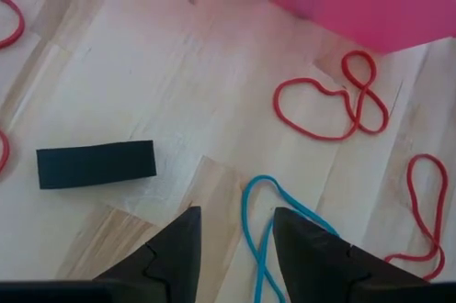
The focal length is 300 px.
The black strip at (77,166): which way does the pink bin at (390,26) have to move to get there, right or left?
left
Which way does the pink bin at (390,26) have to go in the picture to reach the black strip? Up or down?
down
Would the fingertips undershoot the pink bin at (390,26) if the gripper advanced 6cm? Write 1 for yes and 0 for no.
1
